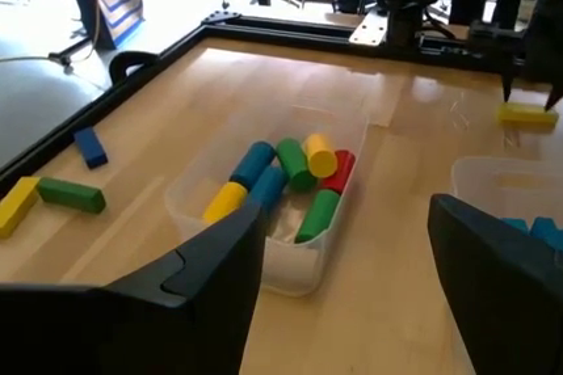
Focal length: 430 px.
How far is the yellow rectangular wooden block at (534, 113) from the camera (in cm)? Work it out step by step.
True size ≈ 7.8 cm
Edge pixels: (496, 112), (558, 115)
Size in pixels = √((558 − 496)² + (115 − 112)²) = 62 px
Depth = focal length × true size ÷ size in pixels = 430 × 7.8 ÷ 62 = 54.1 cm
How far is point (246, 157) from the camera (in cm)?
47.3
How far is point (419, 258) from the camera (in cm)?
39.3
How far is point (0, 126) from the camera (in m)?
2.200
